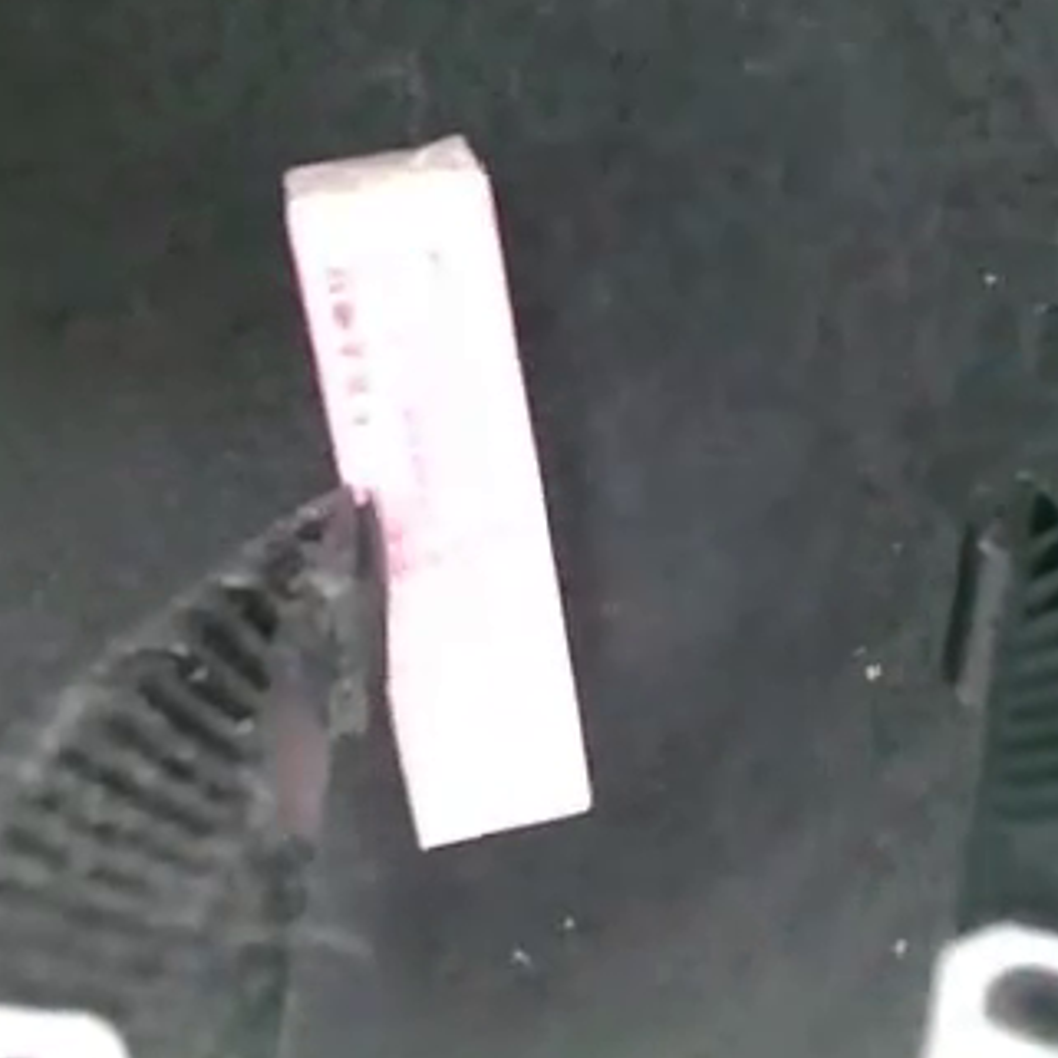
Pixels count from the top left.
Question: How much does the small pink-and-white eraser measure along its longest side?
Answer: 0.06 m

